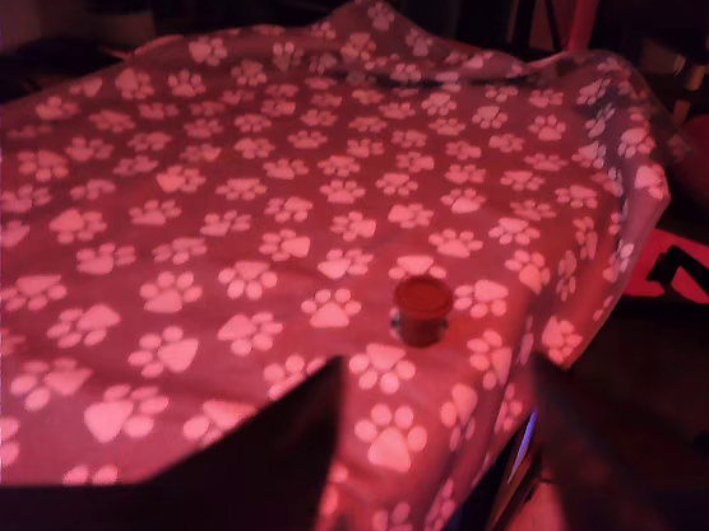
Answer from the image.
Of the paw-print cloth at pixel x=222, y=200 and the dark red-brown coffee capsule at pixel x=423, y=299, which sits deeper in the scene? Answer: the paw-print cloth
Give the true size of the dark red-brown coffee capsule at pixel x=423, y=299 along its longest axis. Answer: 3.7 cm
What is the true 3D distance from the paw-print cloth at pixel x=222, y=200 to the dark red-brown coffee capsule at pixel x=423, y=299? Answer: 18.6 cm
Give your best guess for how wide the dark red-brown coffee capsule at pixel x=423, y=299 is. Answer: 2.4 cm
